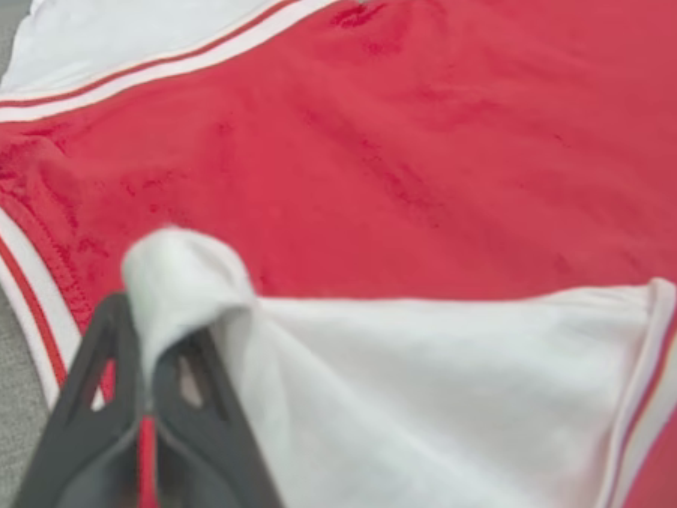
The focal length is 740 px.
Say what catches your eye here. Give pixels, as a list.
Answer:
- sleeve [433,454]

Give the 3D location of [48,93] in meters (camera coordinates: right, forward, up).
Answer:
(-0.111, 0.272, 0.064)

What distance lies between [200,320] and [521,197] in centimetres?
20.1

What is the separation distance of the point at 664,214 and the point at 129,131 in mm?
182

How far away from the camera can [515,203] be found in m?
0.28

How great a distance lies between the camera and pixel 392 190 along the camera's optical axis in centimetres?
26.9

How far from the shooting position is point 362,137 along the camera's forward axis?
11.13 inches

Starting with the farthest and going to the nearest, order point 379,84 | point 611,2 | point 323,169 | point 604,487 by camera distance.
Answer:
point 611,2, point 379,84, point 323,169, point 604,487

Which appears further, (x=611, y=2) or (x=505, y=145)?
(x=611, y=2)

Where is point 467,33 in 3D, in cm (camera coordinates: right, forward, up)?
(5.2, 33.7, 9.3)

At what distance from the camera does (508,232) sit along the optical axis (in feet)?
0.87

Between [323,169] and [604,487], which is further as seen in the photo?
[323,169]

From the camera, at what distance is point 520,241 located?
0.858 ft

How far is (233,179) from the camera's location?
0.26 metres

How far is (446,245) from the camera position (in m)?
0.26

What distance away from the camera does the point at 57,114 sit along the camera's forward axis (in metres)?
0.26

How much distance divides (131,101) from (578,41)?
192 millimetres
